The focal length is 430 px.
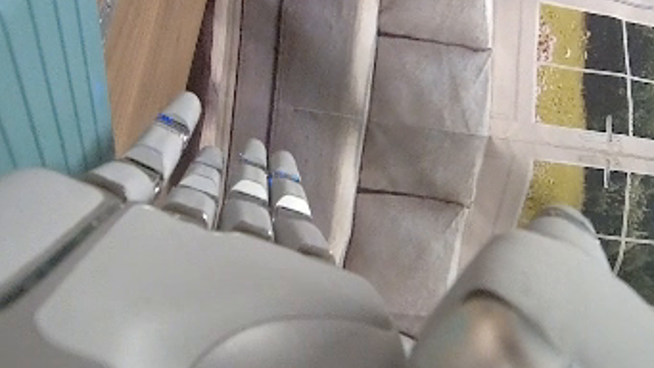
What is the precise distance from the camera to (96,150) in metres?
0.171

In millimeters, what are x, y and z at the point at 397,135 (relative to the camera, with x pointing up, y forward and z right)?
(59, 538, 90)

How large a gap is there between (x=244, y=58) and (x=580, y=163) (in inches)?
17.30

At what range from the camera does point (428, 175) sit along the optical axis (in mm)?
553

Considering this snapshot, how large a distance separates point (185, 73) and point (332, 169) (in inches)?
8.28

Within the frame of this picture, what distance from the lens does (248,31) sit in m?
0.517

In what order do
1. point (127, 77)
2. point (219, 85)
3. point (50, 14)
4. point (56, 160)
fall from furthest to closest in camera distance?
point (219, 85), point (127, 77), point (56, 160), point (50, 14)

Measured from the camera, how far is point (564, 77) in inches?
21.30

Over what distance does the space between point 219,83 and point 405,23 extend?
0.242 metres

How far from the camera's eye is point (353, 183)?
1.835 ft

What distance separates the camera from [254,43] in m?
0.520

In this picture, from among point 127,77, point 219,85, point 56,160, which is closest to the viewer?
point 56,160

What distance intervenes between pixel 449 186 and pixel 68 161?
478 mm

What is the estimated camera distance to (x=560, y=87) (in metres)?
0.540

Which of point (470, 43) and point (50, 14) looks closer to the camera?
point (50, 14)

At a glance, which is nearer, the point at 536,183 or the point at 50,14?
the point at 50,14

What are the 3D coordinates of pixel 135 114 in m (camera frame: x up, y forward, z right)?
(0.056, 0.354, -0.162)

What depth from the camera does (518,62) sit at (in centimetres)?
53.2

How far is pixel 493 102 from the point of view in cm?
52.6

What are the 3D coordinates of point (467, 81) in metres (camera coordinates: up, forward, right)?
(0.120, 0.522, 0.174)

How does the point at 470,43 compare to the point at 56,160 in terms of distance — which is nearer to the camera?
the point at 56,160

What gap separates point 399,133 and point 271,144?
16.4 centimetres

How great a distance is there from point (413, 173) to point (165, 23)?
33.8cm
